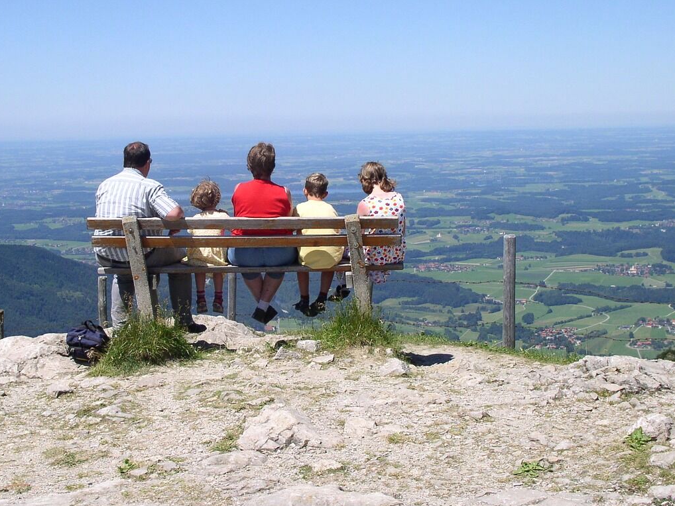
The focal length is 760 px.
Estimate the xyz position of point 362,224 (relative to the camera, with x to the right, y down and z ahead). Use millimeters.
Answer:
(240, -274, 7404)

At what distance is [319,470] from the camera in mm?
4589

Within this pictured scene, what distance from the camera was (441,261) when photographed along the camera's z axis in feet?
178

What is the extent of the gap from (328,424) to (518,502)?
1676 millimetres

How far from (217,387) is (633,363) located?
344 centimetres

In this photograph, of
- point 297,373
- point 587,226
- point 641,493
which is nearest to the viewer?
point 641,493

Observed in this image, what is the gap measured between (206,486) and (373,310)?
334cm

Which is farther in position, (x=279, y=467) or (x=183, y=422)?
(x=183, y=422)

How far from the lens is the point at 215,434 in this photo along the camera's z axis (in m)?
5.27

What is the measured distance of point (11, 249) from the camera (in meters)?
59.0

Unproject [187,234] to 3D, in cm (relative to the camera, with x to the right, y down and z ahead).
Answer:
(-157, -19, 789)

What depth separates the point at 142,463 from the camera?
15.9 ft

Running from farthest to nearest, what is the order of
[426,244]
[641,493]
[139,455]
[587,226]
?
1. [587,226]
2. [426,244]
3. [139,455]
4. [641,493]

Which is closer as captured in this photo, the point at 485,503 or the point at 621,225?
the point at 485,503

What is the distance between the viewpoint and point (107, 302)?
13.4m

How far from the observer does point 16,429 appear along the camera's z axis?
5754 mm

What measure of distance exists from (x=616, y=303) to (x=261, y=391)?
42.2m

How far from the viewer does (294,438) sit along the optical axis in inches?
198

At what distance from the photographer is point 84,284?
5468 centimetres

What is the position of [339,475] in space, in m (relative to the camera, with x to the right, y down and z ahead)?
(0.01, 1.32, 4.52)

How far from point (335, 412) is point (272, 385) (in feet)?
2.97

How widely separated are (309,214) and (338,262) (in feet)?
2.12

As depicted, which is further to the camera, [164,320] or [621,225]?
[621,225]
